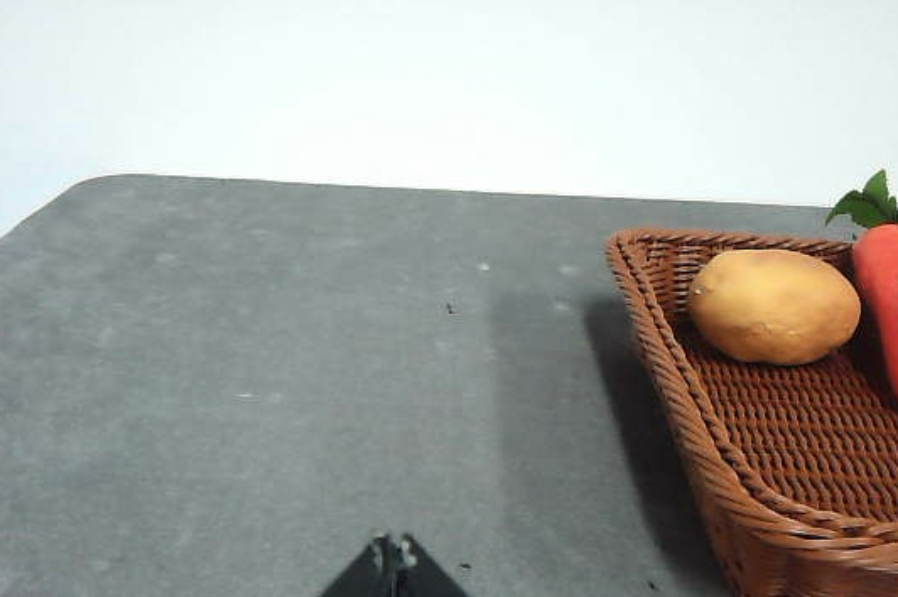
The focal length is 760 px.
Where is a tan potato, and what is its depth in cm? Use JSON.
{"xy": [780, 307], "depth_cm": 39.2}
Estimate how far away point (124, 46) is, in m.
0.682
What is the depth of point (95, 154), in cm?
73.3
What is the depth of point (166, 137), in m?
0.722
